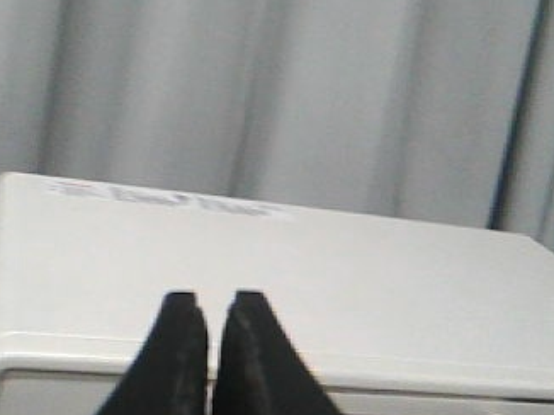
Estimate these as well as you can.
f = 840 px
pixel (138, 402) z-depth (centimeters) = 8.4
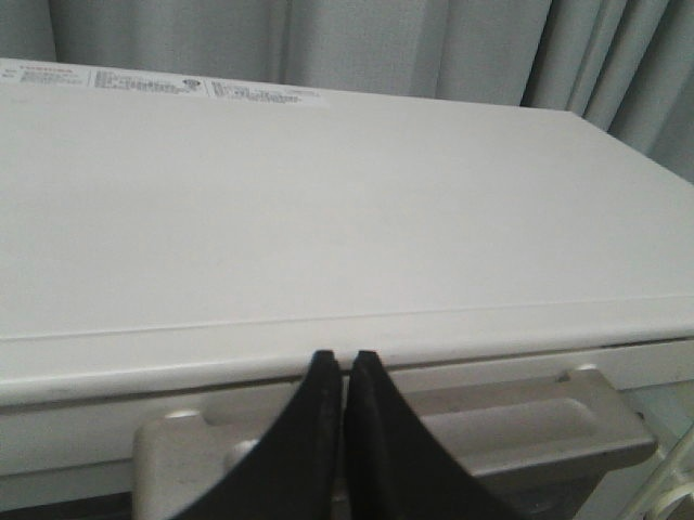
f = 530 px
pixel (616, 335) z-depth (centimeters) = 16.3
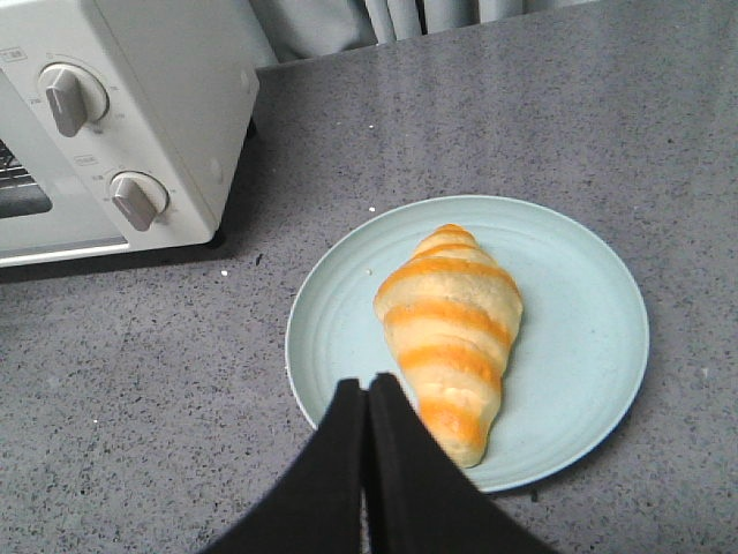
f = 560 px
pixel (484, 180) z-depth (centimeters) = 42.8
